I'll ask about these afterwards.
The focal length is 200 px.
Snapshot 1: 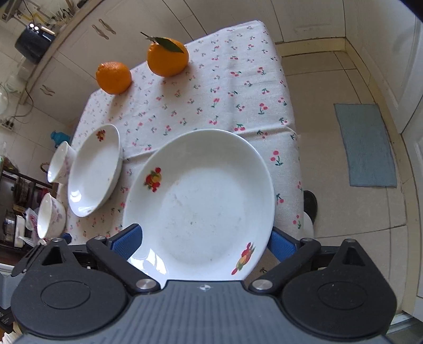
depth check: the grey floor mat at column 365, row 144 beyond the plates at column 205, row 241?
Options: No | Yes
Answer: Yes
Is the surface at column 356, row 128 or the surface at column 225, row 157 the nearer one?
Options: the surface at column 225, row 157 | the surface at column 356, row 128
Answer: the surface at column 225, row 157
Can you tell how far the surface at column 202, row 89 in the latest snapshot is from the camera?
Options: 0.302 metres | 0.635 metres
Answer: 0.302 metres
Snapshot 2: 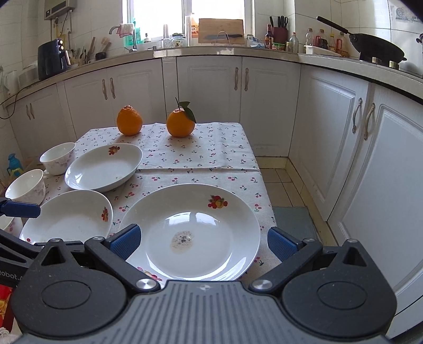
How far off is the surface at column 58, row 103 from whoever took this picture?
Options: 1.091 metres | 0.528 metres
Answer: 1.091 metres
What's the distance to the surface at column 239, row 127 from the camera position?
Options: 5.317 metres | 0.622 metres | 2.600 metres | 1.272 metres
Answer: 0.622 metres
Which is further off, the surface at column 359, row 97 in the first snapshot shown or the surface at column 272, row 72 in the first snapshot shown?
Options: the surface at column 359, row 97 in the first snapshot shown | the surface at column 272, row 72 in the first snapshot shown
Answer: the surface at column 359, row 97 in the first snapshot shown
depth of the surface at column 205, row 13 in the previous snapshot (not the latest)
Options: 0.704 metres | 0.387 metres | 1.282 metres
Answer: 0.704 metres
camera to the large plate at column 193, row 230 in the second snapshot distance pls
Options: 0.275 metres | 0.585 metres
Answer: 0.275 metres
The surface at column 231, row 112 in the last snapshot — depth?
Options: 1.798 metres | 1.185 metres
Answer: 1.185 metres
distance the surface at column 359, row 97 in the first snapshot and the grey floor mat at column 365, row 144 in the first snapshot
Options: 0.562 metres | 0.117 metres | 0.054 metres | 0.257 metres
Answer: 0.257 metres
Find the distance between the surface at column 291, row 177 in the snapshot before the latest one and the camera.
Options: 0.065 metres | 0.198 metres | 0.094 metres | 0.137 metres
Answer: 0.198 metres
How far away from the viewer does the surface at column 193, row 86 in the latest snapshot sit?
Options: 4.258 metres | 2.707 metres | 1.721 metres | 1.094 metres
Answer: 1.094 metres
